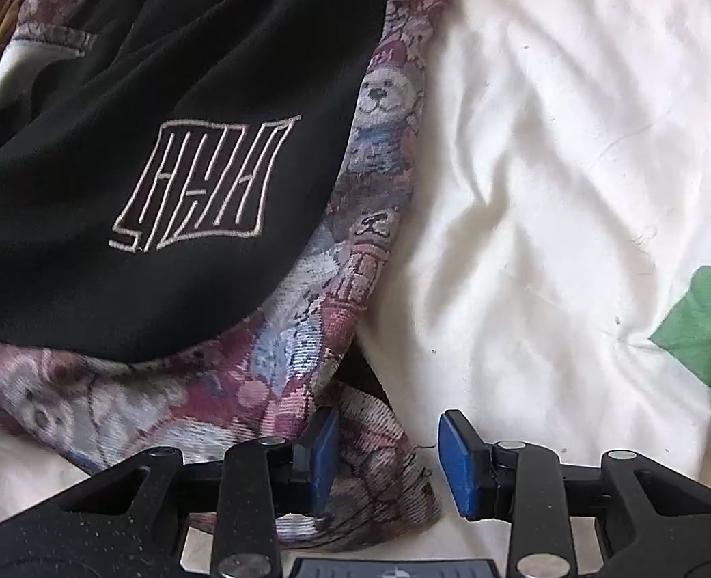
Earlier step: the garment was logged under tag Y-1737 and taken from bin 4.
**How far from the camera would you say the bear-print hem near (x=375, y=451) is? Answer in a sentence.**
The camera is 0.16 m from the bear-print hem near (x=375, y=451).

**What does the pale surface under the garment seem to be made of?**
It seems to be made of a soft woven fabric, perhaps cotton.

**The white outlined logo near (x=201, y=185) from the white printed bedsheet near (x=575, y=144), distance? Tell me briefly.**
roughly 0.16 m

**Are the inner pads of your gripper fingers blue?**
Yes, they're blue.

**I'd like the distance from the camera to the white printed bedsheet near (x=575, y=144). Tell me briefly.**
0.19 m, roughly.

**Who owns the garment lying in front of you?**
I can't tell from the photo who owns it.

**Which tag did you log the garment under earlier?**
Tag Y-1737.

